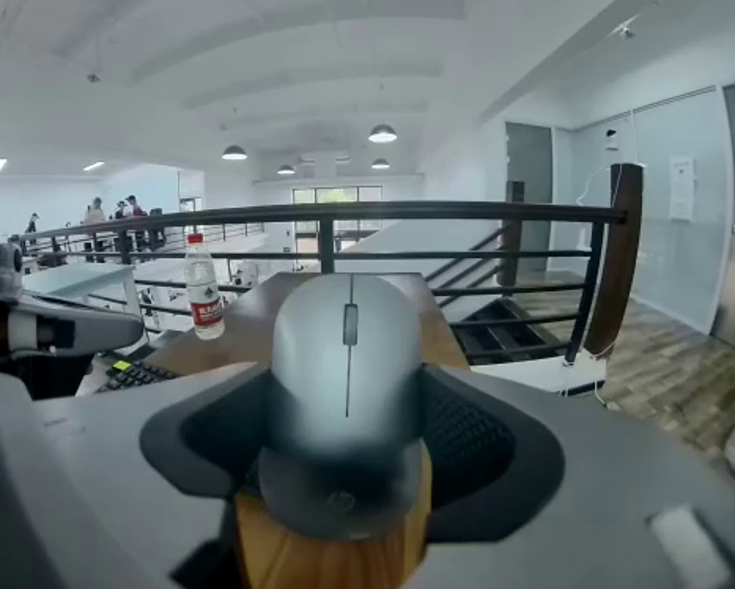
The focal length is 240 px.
Work out how far the mouse at (343, 377) is from the camera's viewpoint. (Unit: centimeters) Round it.
=> approximately 8 centimeters
What's the extra depth of the surface at (447, 224) beyond the surface at (551, 369) in centimeters? Round it.
=> approximately 103 centimeters
Is the camera more than 950 centimeters away from the surface at (167, 180)? True or false?
=> false
Which is nearer to the camera, would you say: the surface at (290, 148) or the surface at (414, 68)?
=> the surface at (414, 68)
What's the z-distance of the surface at (438, 230) from the camera in centimeters? Round it.
=> approximately 229 centimeters
